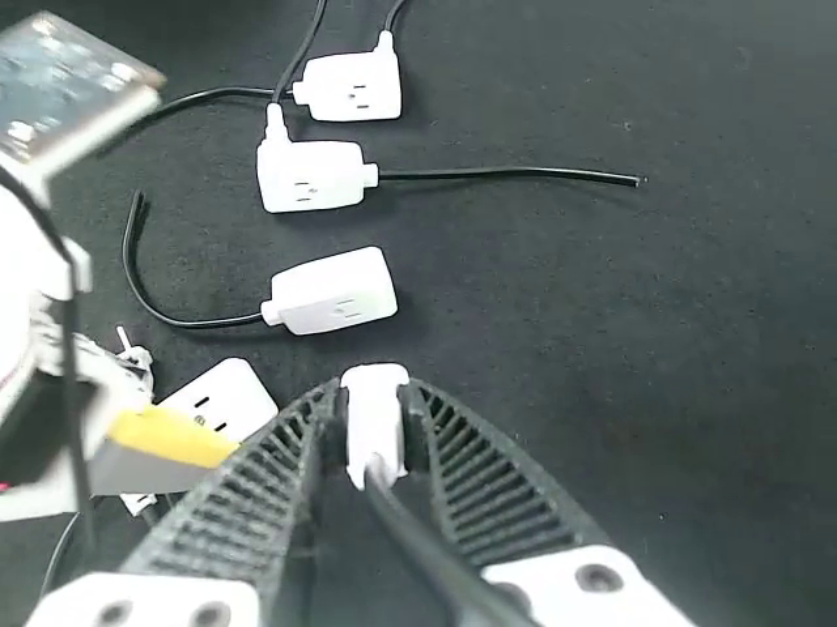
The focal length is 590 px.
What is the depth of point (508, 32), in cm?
33.0
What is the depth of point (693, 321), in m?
0.246
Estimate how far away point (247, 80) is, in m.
0.328
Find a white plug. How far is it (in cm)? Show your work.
Position in the image: (375, 423)
Endpoints: (346, 428), (402, 424)
Apparent size = √((402 - 346)² + (428 - 424)²) = 56 px
Real size ≈ 1.1 cm
Depth = focal length · real size / apparent size = 590 · 1.1 / 56 = 11.6 cm
